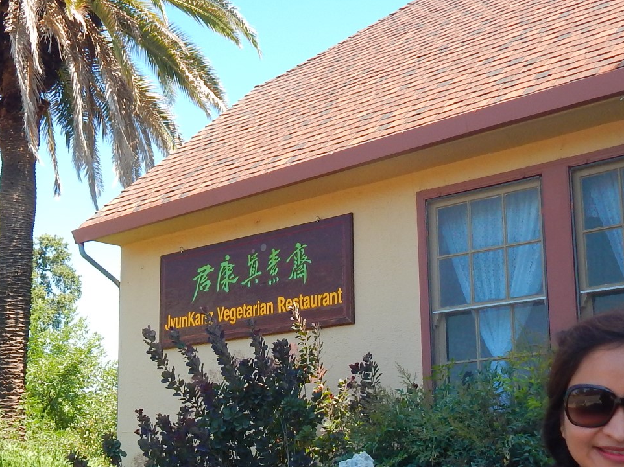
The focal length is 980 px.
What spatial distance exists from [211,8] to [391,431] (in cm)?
1081

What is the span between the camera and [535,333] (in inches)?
309

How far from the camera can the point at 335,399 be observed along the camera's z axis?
7285 millimetres

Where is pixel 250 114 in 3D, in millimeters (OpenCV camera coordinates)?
(-734, -1394, 11818)

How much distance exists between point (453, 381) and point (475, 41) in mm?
3617

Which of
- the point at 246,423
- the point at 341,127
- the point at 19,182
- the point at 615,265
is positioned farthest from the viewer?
the point at 19,182

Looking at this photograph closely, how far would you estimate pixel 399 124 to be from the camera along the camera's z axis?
8.52 metres

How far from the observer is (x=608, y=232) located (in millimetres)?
7639

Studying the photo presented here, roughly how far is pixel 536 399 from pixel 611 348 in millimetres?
3920

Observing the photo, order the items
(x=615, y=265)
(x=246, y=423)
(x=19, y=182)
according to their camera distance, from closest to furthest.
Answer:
(x=246, y=423) → (x=615, y=265) → (x=19, y=182)

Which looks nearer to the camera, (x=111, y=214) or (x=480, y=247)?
(x=480, y=247)

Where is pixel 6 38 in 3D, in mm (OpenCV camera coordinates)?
(-4359, -2762, 14190)

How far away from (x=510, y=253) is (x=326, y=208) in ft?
6.50

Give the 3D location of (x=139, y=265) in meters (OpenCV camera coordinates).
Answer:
(-1.93, 0.37, 10.89)

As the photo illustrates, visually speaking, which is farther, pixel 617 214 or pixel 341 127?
pixel 341 127

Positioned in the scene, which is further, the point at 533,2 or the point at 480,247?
the point at 533,2

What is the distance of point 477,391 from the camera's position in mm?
5732

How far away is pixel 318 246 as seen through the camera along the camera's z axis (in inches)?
366

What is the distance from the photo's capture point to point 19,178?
14388 mm

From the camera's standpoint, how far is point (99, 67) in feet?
48.4

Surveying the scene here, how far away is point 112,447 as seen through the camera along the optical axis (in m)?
6.81

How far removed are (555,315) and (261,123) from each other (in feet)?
15.2

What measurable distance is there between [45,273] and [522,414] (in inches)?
1630
